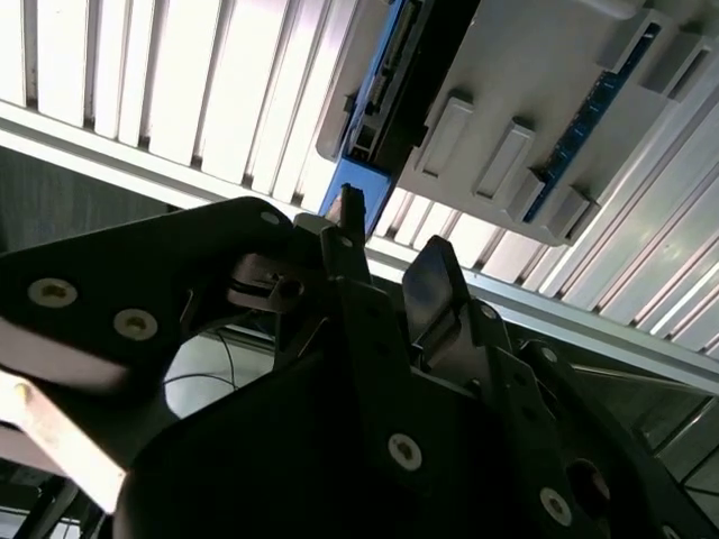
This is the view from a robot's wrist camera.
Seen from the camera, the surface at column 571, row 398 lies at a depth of 4.1 inches.
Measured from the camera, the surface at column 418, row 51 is 5.8 inches away.
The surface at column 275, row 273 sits 4.0 inches from the camera.
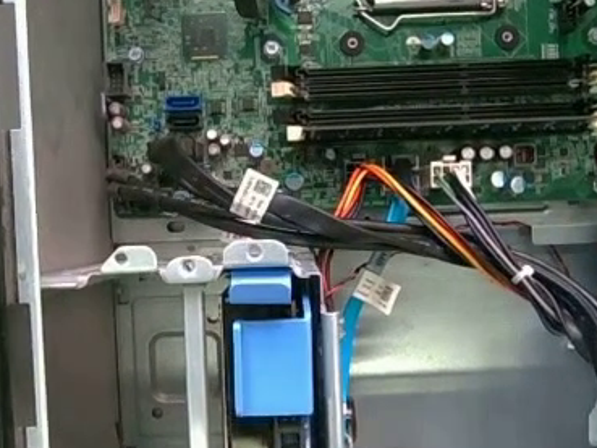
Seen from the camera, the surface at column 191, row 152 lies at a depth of 11.8 inches.
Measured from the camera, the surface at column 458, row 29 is 12.4 inches away.
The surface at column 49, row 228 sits 8.6 inches from the camera.
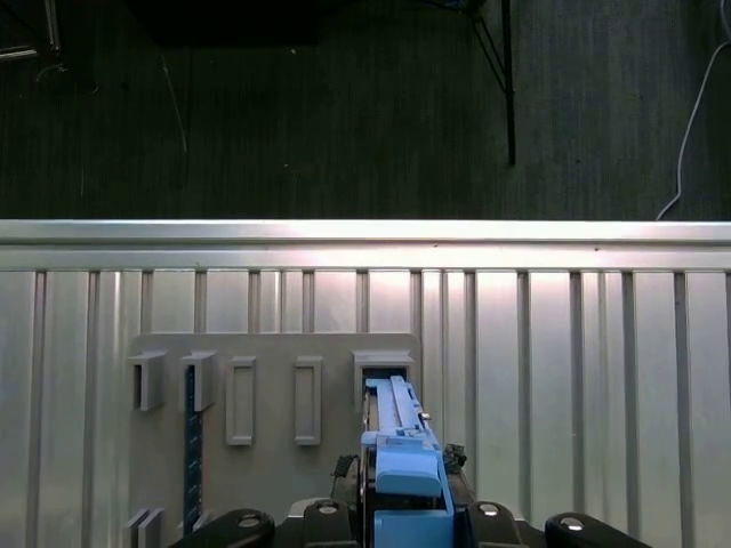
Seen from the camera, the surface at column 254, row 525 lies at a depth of 4.0 inches.
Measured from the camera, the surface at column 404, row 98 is 45.7 inches away.
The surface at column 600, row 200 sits 45.3 inches from the camera.
